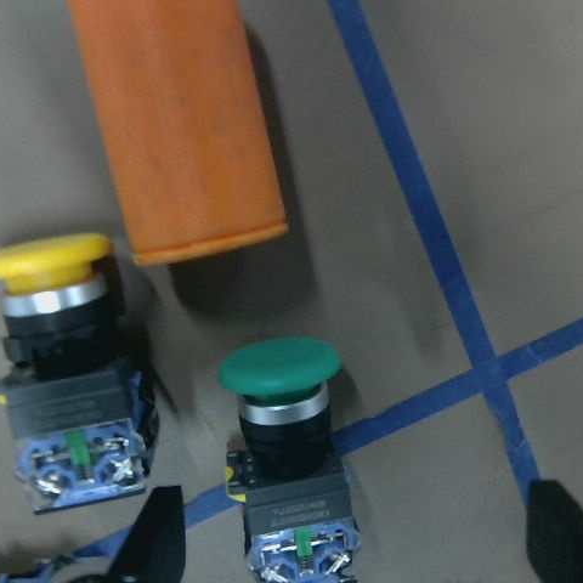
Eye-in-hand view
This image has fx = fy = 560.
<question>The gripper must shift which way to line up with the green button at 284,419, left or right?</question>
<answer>Left</answer>
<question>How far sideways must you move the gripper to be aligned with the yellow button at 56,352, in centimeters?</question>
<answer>Left: 8.4 cm</answer>
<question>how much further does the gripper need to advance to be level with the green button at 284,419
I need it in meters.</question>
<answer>0.013 m</answer>
